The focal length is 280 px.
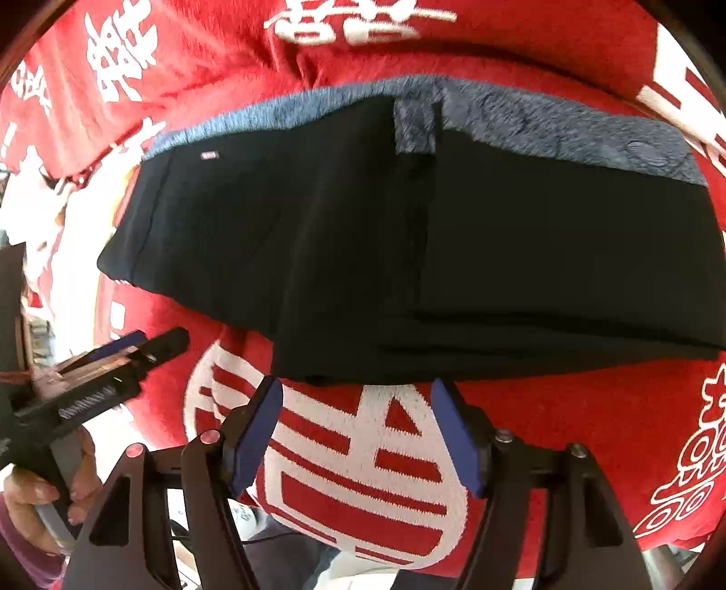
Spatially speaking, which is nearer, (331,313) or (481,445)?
(481,445)

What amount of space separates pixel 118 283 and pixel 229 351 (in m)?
0.201

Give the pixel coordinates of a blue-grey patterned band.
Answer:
(567, 123)

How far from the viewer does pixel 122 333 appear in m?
0.245

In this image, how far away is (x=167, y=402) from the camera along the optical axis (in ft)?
0.744

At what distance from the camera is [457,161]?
0.107m

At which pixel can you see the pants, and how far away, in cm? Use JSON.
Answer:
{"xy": [409, 254], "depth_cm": 13.5}

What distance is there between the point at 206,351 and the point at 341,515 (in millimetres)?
176

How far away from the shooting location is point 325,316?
14.5 cm

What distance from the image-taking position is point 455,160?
0.107 meters

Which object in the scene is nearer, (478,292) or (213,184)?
(478,292)

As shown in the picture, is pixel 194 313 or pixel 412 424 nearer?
pixel 412 424

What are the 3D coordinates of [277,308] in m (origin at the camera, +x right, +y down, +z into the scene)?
(-0.052, 0.000, 0.178)

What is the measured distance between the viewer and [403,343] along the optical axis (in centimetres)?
12.6

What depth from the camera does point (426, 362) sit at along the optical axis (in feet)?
0.412

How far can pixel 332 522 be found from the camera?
0.167m

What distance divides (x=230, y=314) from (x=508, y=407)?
0.191m

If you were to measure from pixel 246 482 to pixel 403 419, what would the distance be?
9.9 cm

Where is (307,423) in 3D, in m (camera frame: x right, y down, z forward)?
(-0.032, 0.075, 0.171)
